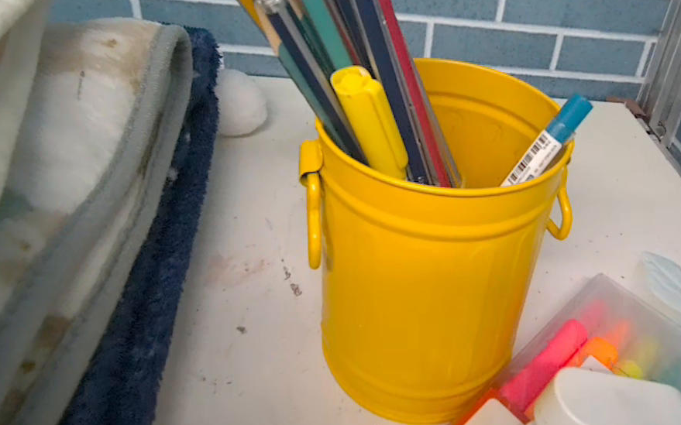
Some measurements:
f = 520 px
Tell me the distance from the viewpoint to point (x=146, y=8). Answer in mm. Answer: Around 461 mm
Checking: how far is point (x=467, y=348) from my camera right now (mm)? Answer: Around 209 mm
Tell me the distance from the viewpoint to point (x=53, y=87). Answer in mm. Answer: Around 244 mm
Tell me the distance from the viewpoint to point (x=383, y=1). Answer in mm. Answer: Around 161 mm
Identify the one closer to the camera: point (x=520, y=351) or point (x=672, y=230). Answer: Point (x=520, y=351)
What is the distance between the camera and point (x=557, y=68) (mm)? Answer: Around 441 mm
In the actual world, point (x=672, y=230) is how far from point (x=53, y=87) (mm)? Answer: Around 357 mm
